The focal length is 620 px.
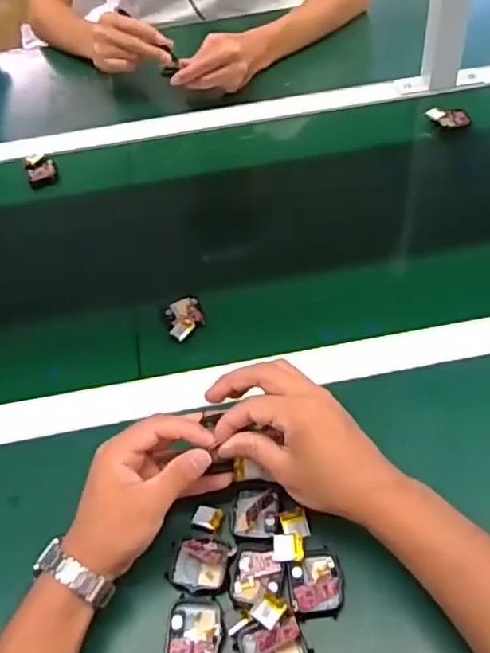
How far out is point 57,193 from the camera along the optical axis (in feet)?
2.61

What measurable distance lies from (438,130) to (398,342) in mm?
343

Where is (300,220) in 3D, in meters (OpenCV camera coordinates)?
(0.126, -0.238, 1.378)

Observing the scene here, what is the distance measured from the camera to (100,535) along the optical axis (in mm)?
432

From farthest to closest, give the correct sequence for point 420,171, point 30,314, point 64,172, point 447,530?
point 30,314 → point 420,171 → point 64,172 → point 447,530

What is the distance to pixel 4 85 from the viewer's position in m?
1.03

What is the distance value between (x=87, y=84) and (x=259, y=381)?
67.6cm

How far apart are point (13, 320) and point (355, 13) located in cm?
85.2

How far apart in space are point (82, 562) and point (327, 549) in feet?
0.57

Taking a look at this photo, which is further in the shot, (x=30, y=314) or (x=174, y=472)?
(x=30, y=314)

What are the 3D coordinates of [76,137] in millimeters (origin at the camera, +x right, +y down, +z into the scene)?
(-229, -259, 840)

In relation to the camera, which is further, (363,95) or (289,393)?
(363,95)

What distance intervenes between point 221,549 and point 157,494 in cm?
6.6

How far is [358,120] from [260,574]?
1003 millimetres

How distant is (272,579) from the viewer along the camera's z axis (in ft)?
1.49

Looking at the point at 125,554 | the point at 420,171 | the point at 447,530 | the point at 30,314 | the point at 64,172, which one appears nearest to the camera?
the point at 447,530

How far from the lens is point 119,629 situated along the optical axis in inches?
17.26

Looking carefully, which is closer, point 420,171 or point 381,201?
point 420,171

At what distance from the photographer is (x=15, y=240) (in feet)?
4.14

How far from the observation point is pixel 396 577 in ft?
1.47

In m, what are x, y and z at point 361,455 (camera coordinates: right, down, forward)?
(0.079, 0.087, 0.420)

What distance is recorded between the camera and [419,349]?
1.929 feet

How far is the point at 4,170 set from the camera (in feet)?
2.65
